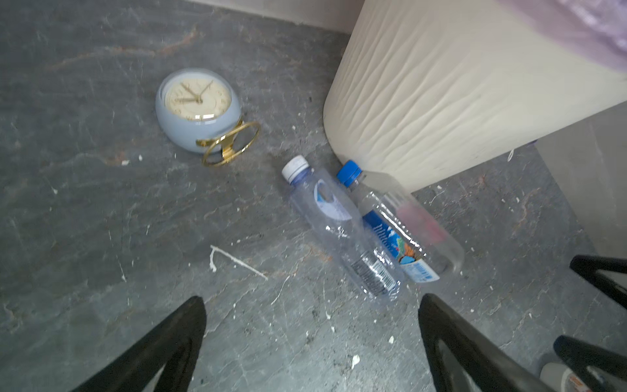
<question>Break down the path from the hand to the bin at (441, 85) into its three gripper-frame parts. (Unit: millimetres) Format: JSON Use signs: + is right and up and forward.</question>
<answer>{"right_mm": 106, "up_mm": 75, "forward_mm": 132}</answer>
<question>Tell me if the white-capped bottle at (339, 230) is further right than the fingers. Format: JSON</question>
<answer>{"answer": true}</answer>
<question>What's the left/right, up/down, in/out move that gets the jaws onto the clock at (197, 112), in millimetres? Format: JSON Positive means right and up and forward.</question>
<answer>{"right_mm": -120, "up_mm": 48, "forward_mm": 180}</answer>
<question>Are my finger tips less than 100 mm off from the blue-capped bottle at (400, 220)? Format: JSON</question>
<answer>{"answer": false}</answer>
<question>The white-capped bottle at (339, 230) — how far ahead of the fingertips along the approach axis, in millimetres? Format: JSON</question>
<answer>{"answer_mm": 131}</answer>
